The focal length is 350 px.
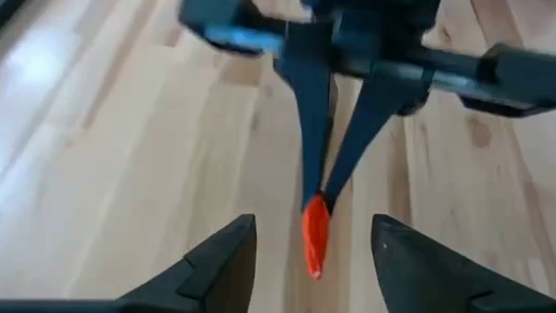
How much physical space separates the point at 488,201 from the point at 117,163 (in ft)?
0.944

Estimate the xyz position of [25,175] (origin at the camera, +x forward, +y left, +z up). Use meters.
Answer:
(0.268, 0.195, -0.015)

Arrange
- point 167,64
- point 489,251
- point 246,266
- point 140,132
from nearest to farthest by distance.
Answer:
point 246,266 → point 489,251 → point 140,132 → point 167,64

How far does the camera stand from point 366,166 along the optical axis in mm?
272

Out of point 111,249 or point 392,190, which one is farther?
point 392,190

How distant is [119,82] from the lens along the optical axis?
32.4 cm

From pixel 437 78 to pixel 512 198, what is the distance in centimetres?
15.5

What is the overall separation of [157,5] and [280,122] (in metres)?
0.215

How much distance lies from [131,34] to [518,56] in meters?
0.345

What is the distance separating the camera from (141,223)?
246mm

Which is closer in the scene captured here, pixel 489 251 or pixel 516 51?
pixel 516 51

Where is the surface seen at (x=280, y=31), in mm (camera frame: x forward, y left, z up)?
(181, -2, 64)

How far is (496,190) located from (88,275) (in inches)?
11.82

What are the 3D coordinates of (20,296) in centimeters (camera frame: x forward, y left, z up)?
(21.8, 16.4, -8.9)

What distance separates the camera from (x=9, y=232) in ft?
0.794

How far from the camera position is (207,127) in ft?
0.968

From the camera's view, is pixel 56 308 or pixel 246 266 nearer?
pixel 56 308

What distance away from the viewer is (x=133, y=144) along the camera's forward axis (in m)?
0.285

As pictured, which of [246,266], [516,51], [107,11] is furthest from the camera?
[107,11]

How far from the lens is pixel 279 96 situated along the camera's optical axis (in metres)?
0.315

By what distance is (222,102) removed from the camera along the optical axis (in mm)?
311

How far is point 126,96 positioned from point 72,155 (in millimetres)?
70

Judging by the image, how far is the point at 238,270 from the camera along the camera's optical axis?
0.256 ft
